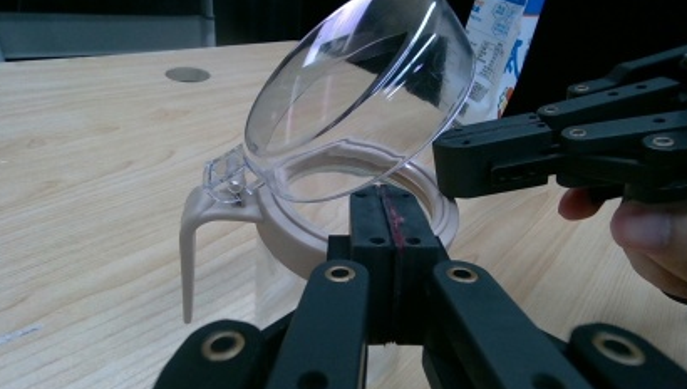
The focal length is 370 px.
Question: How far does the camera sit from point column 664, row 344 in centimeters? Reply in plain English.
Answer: Roughly 22.9 cm from the viewpoint.

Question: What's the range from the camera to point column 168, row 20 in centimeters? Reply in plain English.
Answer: Depth: 147.5 cm.

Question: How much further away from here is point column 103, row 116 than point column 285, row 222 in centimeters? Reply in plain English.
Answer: It's 22.3 cm farther away.

